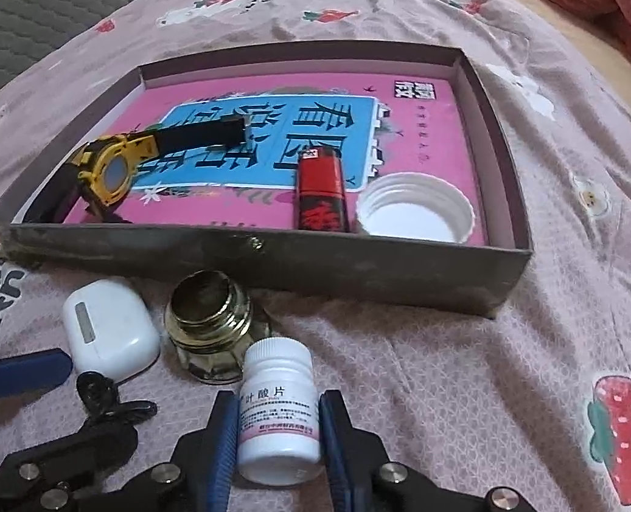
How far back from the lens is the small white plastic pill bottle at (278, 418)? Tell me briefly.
The depth is 101mm.
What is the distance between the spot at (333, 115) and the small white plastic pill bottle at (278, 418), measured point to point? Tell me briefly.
205mm or so.
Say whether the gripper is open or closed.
Closed around an object
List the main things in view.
Shallow box, watch, red and black lighter-like object, white lid, white earbud-style case, metallic jar, white pill bottle, black cable, patterned cloth, gripper
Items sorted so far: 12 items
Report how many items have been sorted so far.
12 items have been sorted so far.
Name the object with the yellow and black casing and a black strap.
A wristwatch
